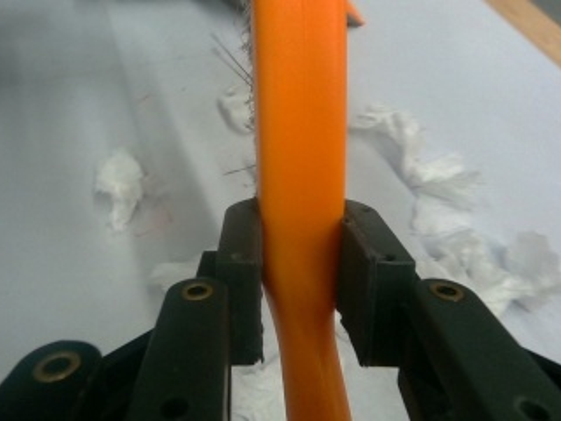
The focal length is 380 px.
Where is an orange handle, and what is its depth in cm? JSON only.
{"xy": [298, 32], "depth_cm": 8.3}
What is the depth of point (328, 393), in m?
0.098
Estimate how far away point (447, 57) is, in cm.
35.3
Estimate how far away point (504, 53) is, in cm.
36.5
